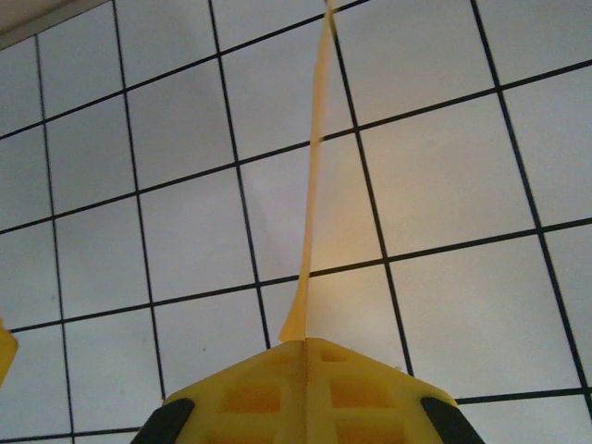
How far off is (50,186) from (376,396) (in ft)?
1.295

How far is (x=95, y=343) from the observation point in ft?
1.065

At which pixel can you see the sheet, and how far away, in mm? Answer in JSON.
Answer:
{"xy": [314, 185], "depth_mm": 281}

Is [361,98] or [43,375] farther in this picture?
[43,375]

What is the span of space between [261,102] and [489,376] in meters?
0.261

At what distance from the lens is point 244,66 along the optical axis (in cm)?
30.8

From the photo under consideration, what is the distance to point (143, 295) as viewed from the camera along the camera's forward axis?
1.033 feet

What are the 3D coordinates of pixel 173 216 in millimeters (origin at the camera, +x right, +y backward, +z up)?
(-105, -314, 8)

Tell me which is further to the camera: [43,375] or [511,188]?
[43,375]

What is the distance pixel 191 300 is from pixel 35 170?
0.221 metres

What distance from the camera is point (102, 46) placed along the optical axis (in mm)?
355

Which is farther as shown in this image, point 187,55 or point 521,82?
point 187,55

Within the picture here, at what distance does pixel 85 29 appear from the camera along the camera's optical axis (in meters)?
0.363

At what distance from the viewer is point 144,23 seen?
34.3cm

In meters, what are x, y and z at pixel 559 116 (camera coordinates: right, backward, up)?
(0.174, -0.239, 0.072)

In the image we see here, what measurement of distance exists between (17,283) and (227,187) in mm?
243

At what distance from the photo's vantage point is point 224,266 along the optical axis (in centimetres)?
29.6

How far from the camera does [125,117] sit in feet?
1.111
